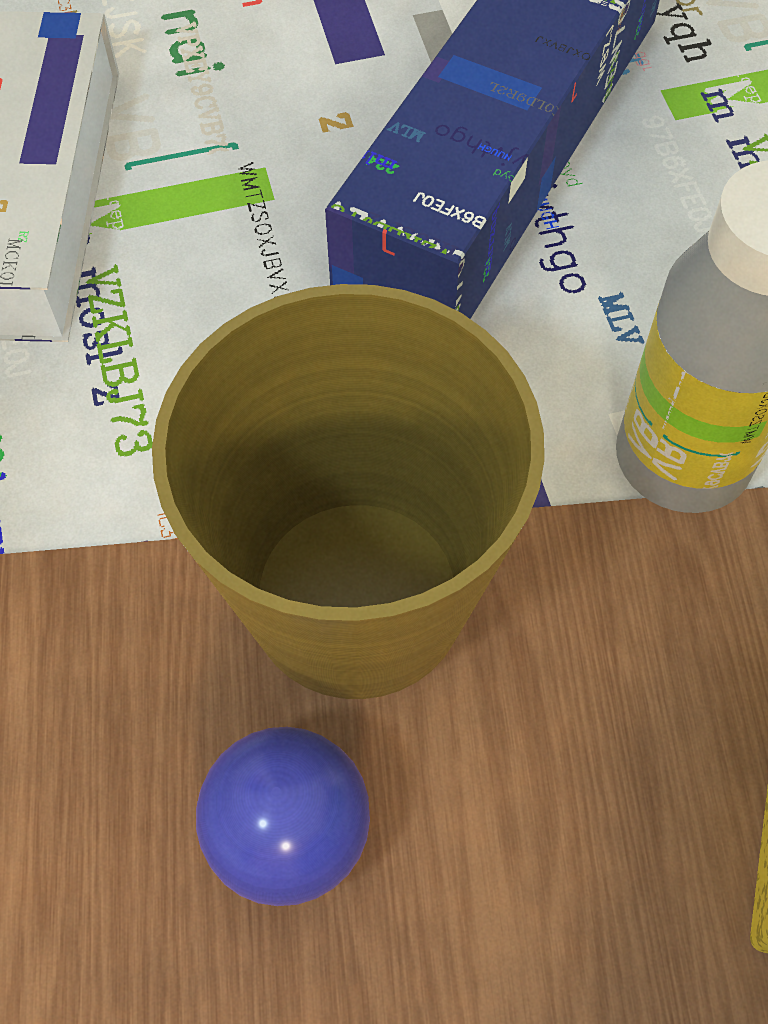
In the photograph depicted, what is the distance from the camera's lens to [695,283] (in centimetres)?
29.6

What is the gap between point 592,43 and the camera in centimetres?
39.8

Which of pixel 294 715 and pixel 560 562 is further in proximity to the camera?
pixel 560 562

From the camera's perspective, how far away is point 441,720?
1.095ft

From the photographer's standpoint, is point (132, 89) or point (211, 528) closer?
point (211, 528)

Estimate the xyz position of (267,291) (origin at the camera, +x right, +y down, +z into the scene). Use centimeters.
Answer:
(-3.9, -7.3, 40.5)

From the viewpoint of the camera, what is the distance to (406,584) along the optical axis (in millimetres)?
349

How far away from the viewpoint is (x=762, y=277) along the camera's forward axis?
0.912 feet

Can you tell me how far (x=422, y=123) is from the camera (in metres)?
0.381

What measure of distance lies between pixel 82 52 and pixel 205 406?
192mm

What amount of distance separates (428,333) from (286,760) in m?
0.108

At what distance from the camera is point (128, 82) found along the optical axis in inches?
17.75

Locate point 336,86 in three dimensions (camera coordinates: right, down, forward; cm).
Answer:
(-1.8, -15.7, 44.9)

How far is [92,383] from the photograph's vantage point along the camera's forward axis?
0.388 metres

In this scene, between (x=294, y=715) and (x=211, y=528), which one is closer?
(x=211, y=528)

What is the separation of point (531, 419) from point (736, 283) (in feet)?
0.194

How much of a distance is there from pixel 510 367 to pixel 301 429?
70 millimetres
